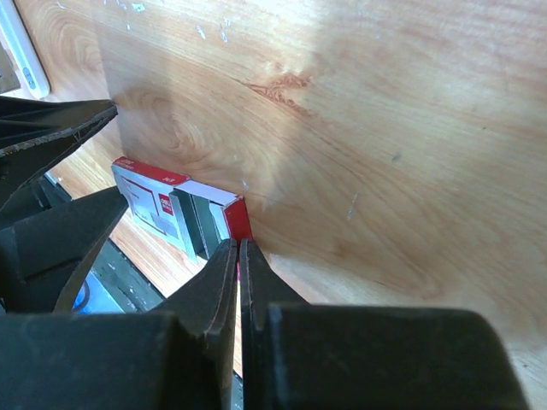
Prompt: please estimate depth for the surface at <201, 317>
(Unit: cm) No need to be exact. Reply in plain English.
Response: 7 cm or so.

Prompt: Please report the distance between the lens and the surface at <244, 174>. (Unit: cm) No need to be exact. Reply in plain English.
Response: I'd say 14 cm.

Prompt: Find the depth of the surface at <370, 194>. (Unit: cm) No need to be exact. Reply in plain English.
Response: 10 cm, roughly.

